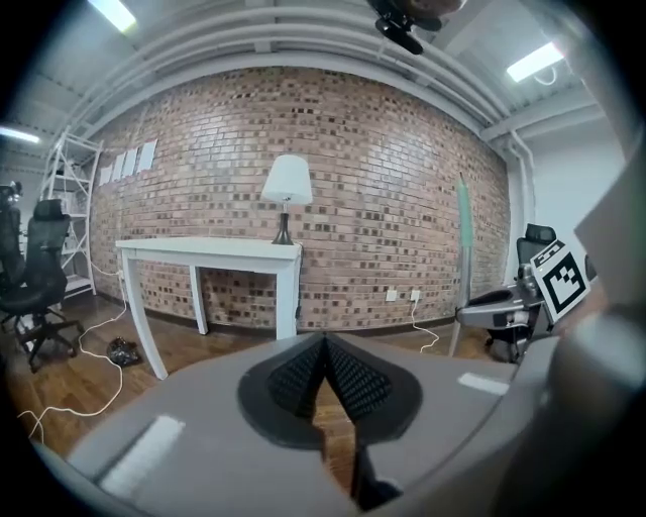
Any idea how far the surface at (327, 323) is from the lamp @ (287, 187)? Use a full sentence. The lamp @ (287, 187) lies at a distance from the surface at (327, 323) of about 39.2 inches.
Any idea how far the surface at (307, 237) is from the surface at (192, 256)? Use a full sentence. The surface at (192, 256) lies at a distance from the surface at (307, 237) of about 28.1 inches.
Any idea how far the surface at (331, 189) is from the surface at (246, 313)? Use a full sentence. The surface at (246, 313) lies at a distance from the surface at (331, 189) of about 43.2 inches.
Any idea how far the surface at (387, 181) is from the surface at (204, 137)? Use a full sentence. The surface at (204, 137) lies at a distance from the surface at (387, 181) of about 57.8 inches.
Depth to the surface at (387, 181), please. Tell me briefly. The depth at the surface at (387, 181) is 40.9 inches.
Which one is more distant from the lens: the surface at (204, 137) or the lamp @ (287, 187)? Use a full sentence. Looking at the surface at (204, 137) and the lamp @ (287, 187), the one further back is the surface at (204, 137).
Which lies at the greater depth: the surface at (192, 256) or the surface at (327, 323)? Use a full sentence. Looking at the surface at (192, 256) and the surface at (327, 323), the one further back is the surface at (327, 323).
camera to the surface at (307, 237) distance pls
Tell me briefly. The depth of the surface at (307, 237) is 40.4 inches.
